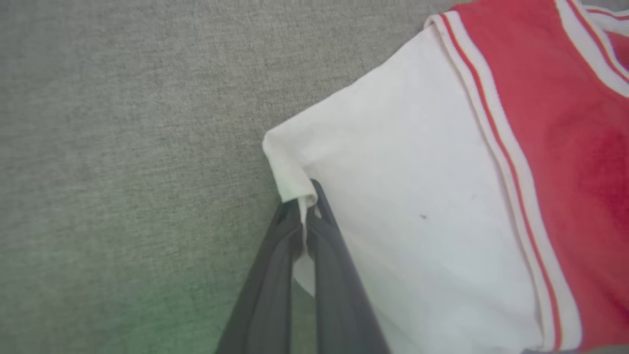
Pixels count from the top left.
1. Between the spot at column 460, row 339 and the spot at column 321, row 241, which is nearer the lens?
The spot at column 321, row 241.
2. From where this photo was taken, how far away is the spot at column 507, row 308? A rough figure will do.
Approx. 10 centimetres.
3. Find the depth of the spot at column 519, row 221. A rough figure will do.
Approx. 11 centimetres.
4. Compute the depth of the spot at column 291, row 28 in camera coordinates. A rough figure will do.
Approx. 11 centimetres.
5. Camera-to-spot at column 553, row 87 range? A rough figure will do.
Approx. 12 centimetres.
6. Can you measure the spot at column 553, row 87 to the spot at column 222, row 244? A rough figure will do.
Approx. 18 centimetres.
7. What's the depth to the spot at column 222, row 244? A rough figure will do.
Approx. 9 centimetres.
